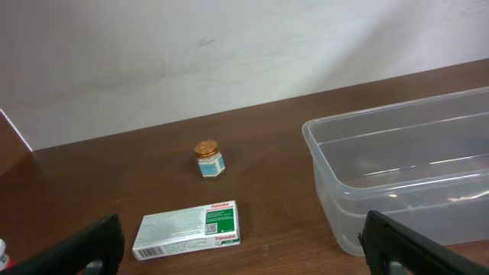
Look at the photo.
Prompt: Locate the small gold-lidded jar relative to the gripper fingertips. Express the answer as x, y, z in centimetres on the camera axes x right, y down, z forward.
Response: (-5.7, -1.1, 29.2)

